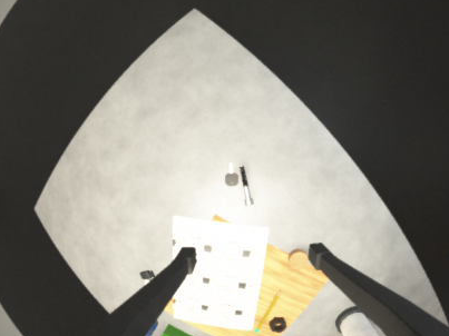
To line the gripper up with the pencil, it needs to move 6 centimetres to the right.
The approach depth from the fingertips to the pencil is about 30 centimetres.
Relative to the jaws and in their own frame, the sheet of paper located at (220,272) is 5 centimetres to the left, 19 centimetres down and 32 centimetres forward.
